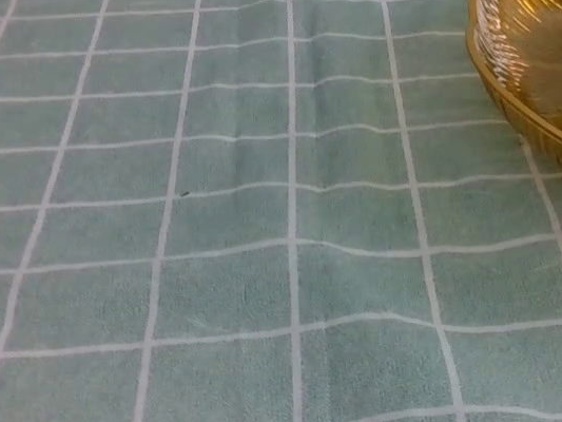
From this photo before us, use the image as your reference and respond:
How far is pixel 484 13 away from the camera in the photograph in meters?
0.393

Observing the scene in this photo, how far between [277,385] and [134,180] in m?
0.124

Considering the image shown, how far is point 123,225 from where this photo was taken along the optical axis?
13.75 inches

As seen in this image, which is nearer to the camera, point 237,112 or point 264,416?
point 264,416

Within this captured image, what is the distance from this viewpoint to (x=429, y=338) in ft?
0.955

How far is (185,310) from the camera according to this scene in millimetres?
310

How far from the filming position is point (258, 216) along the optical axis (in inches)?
13.66

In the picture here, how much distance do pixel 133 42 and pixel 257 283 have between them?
18.7 cm

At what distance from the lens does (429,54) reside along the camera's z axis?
435 millimetres

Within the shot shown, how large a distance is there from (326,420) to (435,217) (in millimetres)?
101

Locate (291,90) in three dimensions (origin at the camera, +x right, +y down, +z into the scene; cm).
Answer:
(0.5, -5.2, 41.8)

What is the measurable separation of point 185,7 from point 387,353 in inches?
10.20

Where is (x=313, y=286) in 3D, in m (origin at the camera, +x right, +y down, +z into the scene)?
(0.011, 0.025, 0.314)

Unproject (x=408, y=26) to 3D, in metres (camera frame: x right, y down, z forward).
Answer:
(0.061, -0.087, 0.456)

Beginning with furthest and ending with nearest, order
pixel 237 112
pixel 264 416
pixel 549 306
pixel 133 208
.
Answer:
pixel 237 112, pixel 133 208, pixel 549 306, pixel 264 416

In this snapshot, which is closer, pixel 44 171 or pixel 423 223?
pixel 423 223

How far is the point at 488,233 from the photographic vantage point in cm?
32.9

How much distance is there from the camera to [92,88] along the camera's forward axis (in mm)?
430

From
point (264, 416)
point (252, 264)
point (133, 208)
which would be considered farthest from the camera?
point (133, 208)

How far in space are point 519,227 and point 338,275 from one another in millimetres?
68

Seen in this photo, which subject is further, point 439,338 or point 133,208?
point 133,208

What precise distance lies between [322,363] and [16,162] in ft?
0.547

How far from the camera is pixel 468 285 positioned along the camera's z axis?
0.310m
